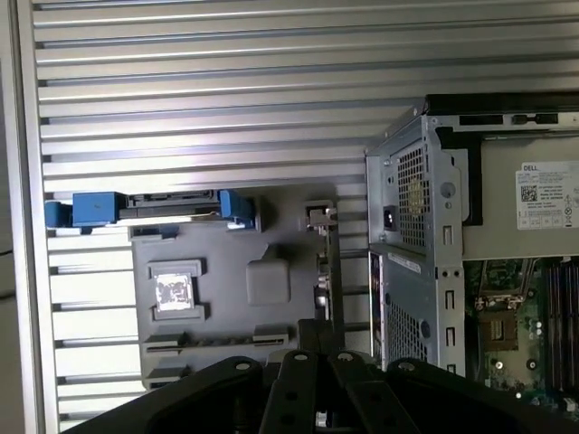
Of the point at <225, 150> and the point at <378, 416>, nearest the camera position is the point at <378, 416>.
The range from the camera to the point at <278, 85> is 14.8 in.
The z-distance from the camera to the point at <448, 14> is 14.7 in.
Relative to the camera, the point at <100, 160> sits at a depth of 14.8 in.
In camera coordinates, the point at <161, 294> has a depth of 14.2 in.
